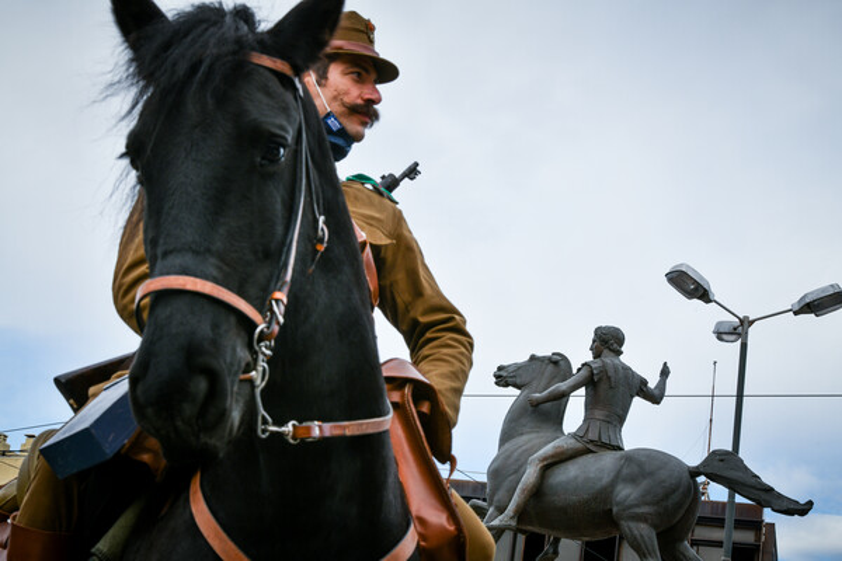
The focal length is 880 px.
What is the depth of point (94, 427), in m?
2.135
